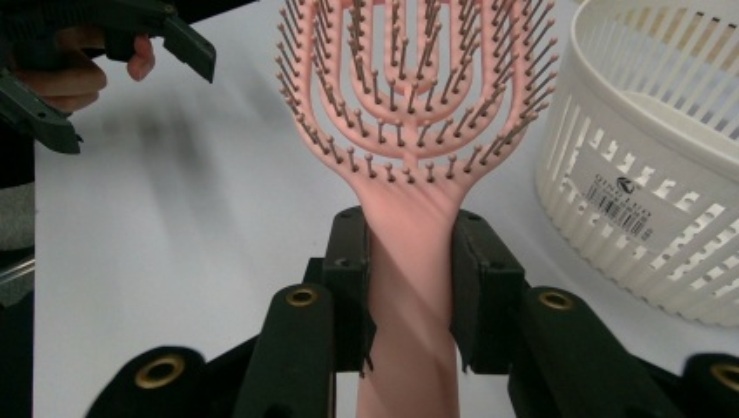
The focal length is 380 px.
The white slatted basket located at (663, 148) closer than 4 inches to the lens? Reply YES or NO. NO
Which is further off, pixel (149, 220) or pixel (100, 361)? pixel (149, 220)
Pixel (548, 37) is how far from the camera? 13.2 inches
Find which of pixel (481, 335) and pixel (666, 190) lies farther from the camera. pixel (666, 190)
